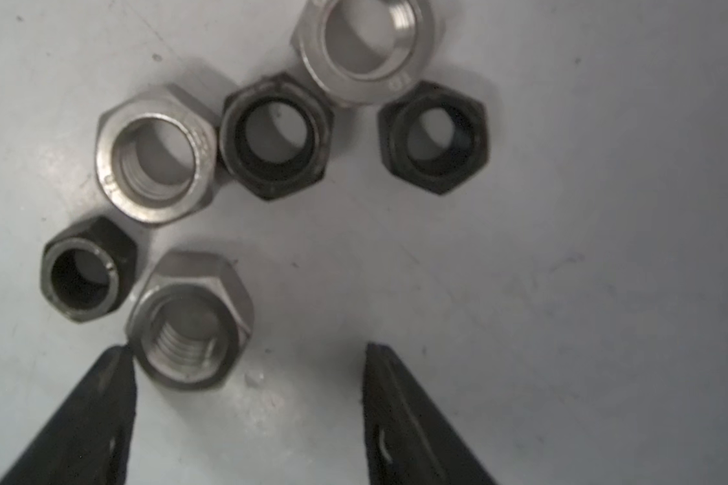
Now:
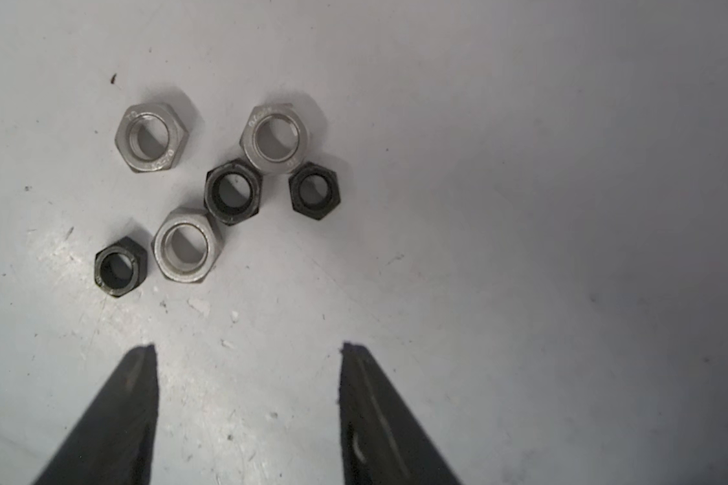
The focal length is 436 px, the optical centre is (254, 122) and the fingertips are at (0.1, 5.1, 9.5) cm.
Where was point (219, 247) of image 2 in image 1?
[246, 231]
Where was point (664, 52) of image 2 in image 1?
out of view
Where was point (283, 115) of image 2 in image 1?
out of view
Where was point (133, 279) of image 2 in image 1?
[110, 296]
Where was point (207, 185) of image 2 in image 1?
[225, 124]
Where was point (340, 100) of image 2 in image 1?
out of view
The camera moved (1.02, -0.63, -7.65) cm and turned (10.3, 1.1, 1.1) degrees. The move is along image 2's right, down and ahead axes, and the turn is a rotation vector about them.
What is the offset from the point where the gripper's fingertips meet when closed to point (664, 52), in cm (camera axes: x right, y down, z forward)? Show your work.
In image 1: out of view, so can't triangulate
Estimated depth ≈ 15.5 cm
Right of the camera ≈ 14.7 cm
Down from the camera ≈ -2.3 cm
Offset = (right, down, depth) − fingertips = (14.7, -2.3, 15.5) − (0.1, 5.1, 9.5) = (14.6, -7.4, 6.0) cm
Would the fingertips close on that exact spot? no
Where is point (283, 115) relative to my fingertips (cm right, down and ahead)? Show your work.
In image 1: out of view, so can't triangulate
Estimated depth ≈ 15.8 cm
Right of the camera = (x − centre x) × depth ÷ focal length = (283 − 254) × 15.8 ÷ 436 = 1.1 cm
Down from the camera = (y − centre y) × depth ÷ focal length = (115 − 122) × 15.8 ÷ 436 = -0.3 cm
Offset = (right, down, depth) − fingertips = (1.1, -0.3, 15.8) − (0.1, 5.1, 9.5) = (1.0, -5.4, 6.3) cm
Would the fingertips close on that exact spot? no
